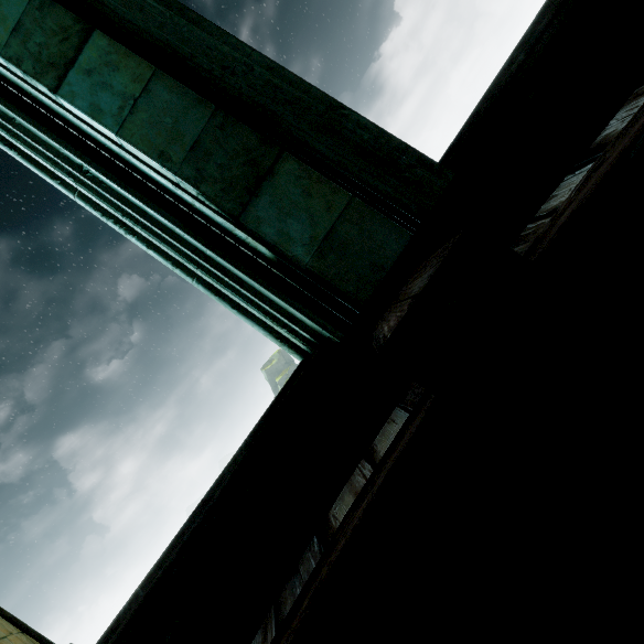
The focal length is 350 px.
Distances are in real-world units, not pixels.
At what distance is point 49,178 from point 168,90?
1.20 meters

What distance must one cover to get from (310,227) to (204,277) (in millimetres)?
861

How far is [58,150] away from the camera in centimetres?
222

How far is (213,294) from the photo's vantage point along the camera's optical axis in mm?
2191

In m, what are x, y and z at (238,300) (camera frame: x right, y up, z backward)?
(-0.51, 0.13, -2.15)

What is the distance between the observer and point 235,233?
6.11 ft

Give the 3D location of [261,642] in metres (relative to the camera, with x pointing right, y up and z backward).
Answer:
(-0.27, -1.43, -1.57)

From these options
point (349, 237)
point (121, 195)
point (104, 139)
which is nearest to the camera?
point (349, 237)

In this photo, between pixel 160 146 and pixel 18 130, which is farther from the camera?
pixel 18 130

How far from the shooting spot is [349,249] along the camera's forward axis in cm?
166

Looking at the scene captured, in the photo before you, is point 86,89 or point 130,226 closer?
point 86,89

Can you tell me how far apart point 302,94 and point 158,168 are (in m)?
0.87

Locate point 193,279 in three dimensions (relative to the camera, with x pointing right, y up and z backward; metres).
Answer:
(-0.81, 0.27, -2.20)

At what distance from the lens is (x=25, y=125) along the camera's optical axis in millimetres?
2239

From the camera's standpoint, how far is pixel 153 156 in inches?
68.8

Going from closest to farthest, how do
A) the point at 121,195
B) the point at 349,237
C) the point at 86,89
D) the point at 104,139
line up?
the point at 349,237, the point at 86,89, the point at 104,139, the point at 121,195

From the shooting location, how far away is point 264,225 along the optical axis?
5.56 feet

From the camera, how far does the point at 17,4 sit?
1.81 m

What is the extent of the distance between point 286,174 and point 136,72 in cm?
94

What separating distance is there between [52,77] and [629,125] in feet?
8.54

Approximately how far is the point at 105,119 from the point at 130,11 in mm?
753

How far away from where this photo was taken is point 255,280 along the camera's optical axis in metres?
2.05
